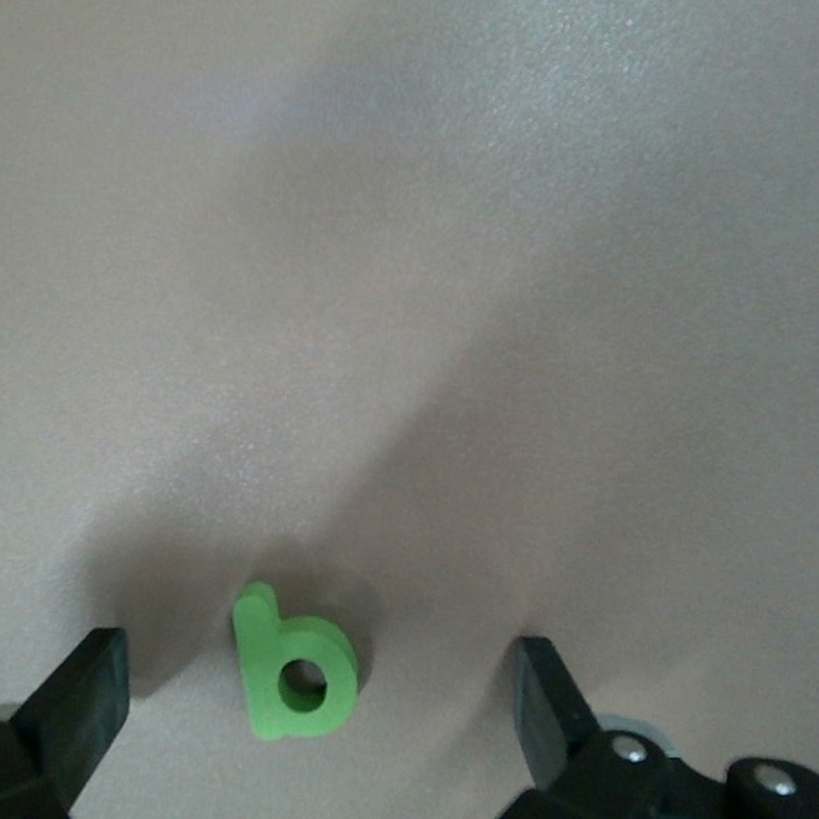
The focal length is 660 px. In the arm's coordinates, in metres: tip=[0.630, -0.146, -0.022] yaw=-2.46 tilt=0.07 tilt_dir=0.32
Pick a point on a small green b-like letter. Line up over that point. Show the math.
Small green b-like letter: pixel (273, 640)
Going straight down, the gripper lands at: (322, 666)
Gap right in the picture ≈ -0.006 m
Gap up in the picture ≈ 0.016 m
Picture right, in the arm's axes = (cos(yaw), sin(yaw)) = (cos(-2.46), sin(-2.46)) = (-0.777, -0.630)
Picture up, in the arm's axes = (-sin(yaw), cos(yaw)) = (0.630, -0.777)
Move = gap right · picture right + gap up · picture up = -0.006 · (-0.777, -0.630) + 0.016 · (0.630, -0.777) = (0.015, -0.009) m
Target = tip + move = (0.630, -0.146) + (0.015, -0.009) = (0.645, -0.155) m
Distance to move = √(0.015² + (-0.009)²) = 0.017 m
Lined up before the move (within 0.02 m)? 0.017 < 0.02, so yes
